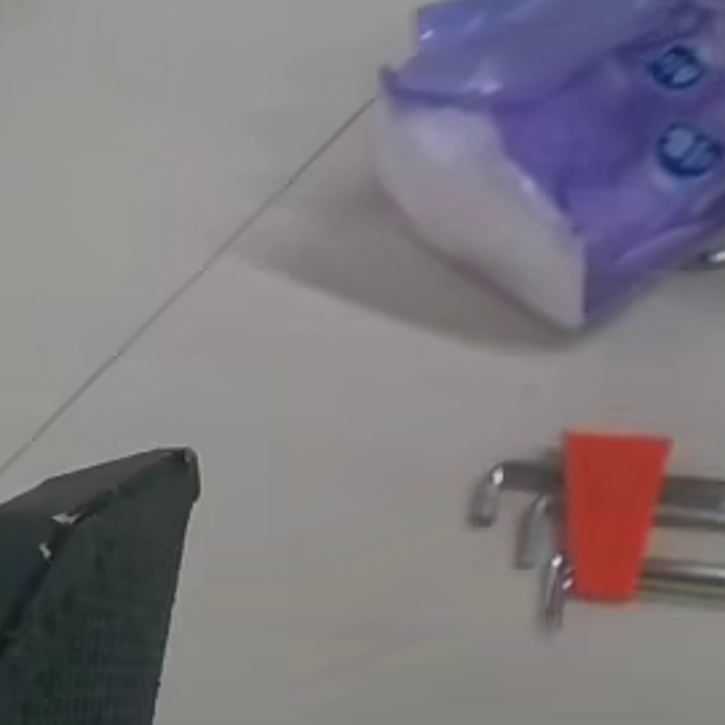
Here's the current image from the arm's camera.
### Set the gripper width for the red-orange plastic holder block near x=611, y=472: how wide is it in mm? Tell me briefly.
The red-orange plastic holder block near x=611, y=472: about 22 mm.

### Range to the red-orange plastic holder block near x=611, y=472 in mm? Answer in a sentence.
I'd say 274 mm.

